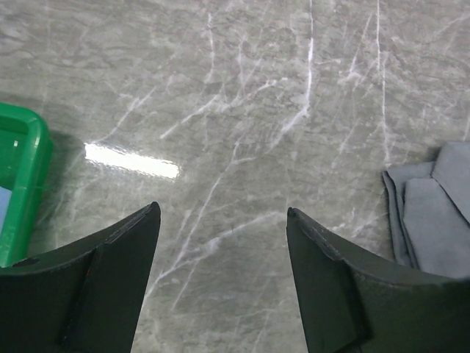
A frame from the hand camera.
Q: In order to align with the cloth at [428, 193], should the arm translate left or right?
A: The cloth at [428, 193]? right.
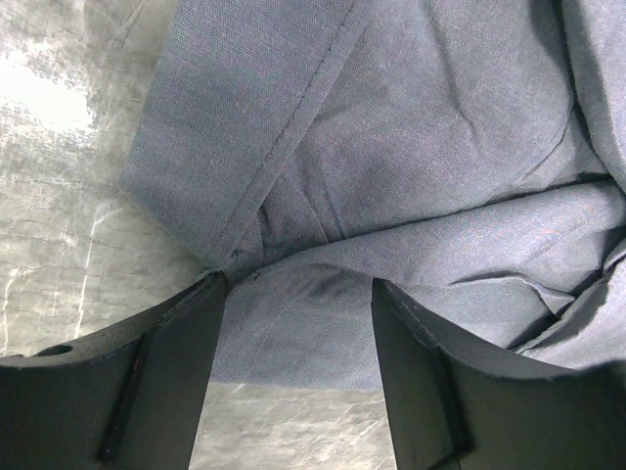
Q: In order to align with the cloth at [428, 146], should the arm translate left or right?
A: The cloth at [428, 146]? right.
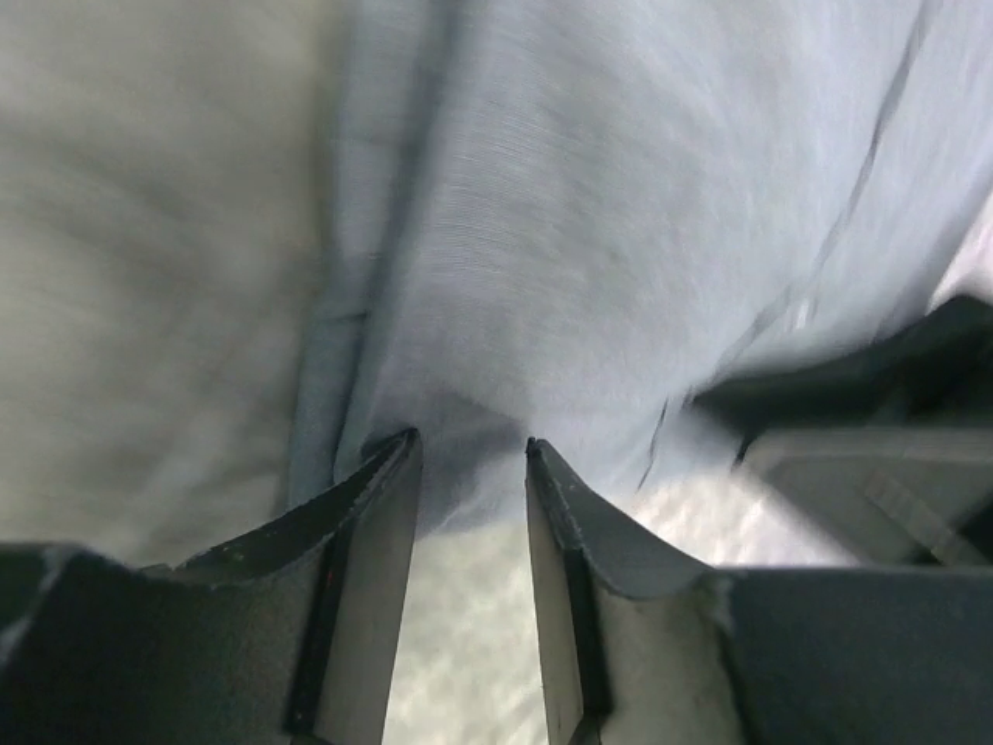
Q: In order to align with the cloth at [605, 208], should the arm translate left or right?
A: The cloth at [605, 208]? right.
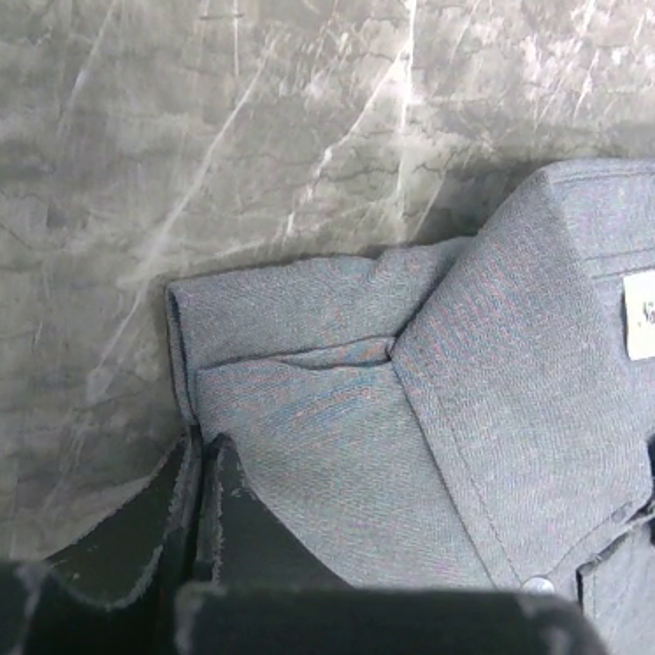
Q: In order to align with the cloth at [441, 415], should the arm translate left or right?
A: The cloth at [441, 415]? right.
